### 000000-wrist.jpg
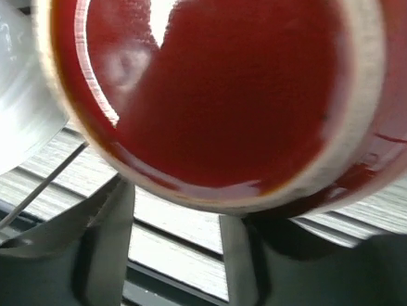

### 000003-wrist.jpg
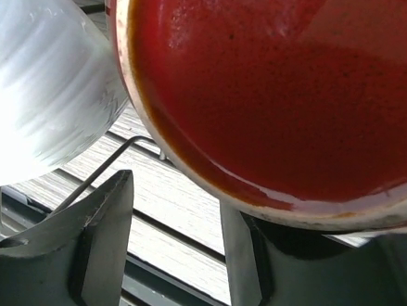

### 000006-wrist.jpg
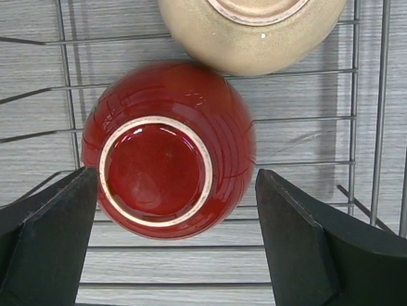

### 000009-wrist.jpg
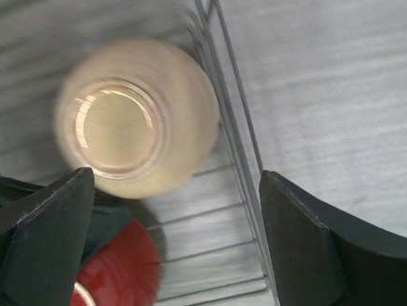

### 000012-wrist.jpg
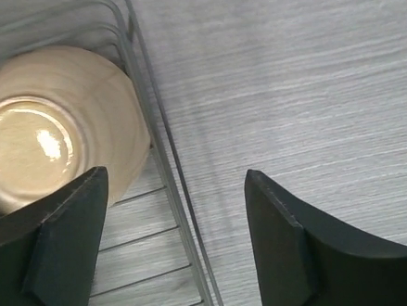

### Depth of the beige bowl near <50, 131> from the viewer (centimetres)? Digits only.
17.6

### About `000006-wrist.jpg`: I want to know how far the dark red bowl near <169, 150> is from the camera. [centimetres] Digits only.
18.2

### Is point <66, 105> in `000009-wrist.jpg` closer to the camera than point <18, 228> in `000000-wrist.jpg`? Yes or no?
Yes.

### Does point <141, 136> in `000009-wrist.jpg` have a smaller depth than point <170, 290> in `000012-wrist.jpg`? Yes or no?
Yes.

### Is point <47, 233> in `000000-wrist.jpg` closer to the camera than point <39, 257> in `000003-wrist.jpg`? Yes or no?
No.

